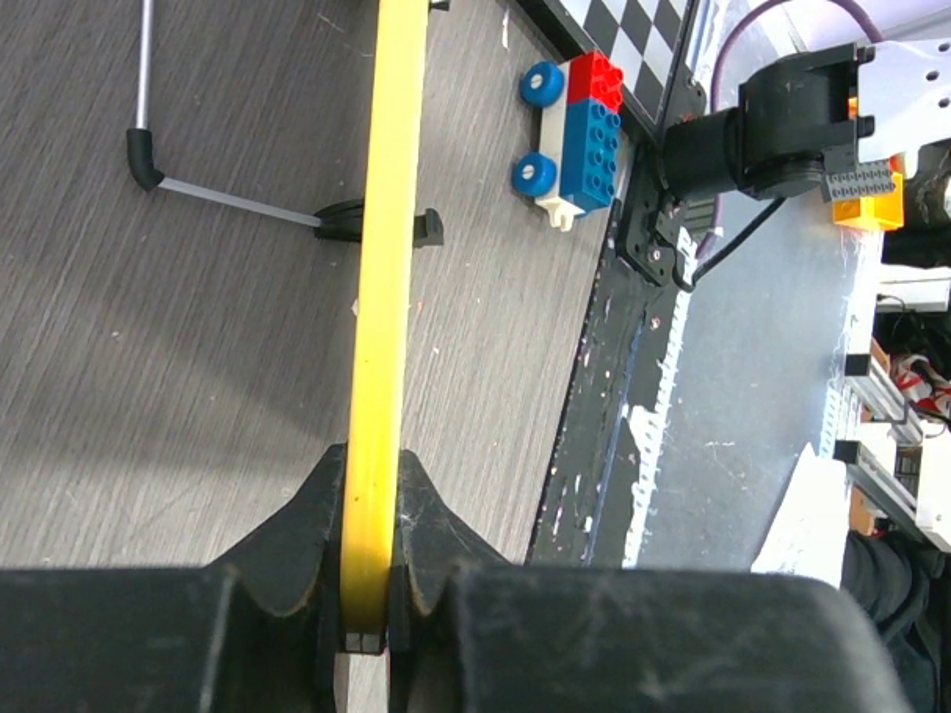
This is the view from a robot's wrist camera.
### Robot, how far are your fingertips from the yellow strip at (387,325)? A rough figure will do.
roughly 6 centimeters

